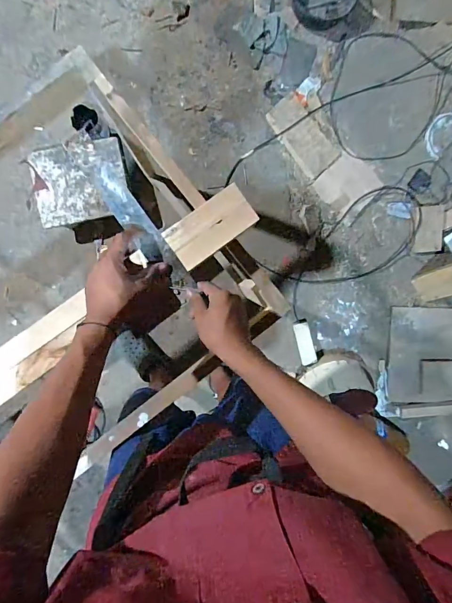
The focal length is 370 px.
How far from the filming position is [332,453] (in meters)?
0.396

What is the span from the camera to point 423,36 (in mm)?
1489

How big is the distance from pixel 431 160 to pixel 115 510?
5.211 feet

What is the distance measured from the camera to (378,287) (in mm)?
1450

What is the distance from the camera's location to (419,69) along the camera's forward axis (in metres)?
1.454

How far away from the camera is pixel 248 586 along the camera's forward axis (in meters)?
0.270

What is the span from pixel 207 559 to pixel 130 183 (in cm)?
129.6

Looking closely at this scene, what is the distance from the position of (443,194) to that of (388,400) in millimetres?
825

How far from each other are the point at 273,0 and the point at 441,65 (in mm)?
704

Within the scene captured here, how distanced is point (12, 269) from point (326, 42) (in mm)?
1499

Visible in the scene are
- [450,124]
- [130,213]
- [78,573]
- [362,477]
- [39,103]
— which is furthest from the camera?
[450,124]

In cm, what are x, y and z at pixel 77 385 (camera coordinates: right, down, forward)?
(-16.4, 9.3, 40.9)

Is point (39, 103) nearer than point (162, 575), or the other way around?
point (162, 575)

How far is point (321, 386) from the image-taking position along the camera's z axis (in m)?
1.269

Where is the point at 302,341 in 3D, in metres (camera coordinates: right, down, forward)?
(0.289, 0.152, 1.393)

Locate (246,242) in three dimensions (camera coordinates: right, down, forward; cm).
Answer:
(7.9, -22.7, 141.6)

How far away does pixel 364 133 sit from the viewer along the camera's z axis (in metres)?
1.427

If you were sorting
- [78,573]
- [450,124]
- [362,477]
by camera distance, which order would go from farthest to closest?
[450,124] > [362,477] > [78,573]

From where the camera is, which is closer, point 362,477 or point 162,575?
point 162,575

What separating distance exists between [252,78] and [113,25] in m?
0.540

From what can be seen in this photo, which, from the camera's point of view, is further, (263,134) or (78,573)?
(263,134)

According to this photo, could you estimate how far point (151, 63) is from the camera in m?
1.370

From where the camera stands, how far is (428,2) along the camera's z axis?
149.6 centimetres
